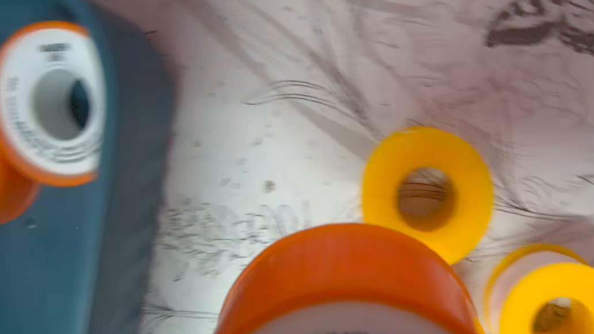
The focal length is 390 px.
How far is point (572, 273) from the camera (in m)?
0.167
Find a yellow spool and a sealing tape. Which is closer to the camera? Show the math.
Yellow spool: pixel (417, 148), depth ~ 16.6 cm
Sealing tape: pixel (349, 303), depth ~ 6.9 cm
Compare the depths: 6.9 < 16.6
Closer: sealing tape
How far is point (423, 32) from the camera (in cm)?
18.7
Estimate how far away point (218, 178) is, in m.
0.201
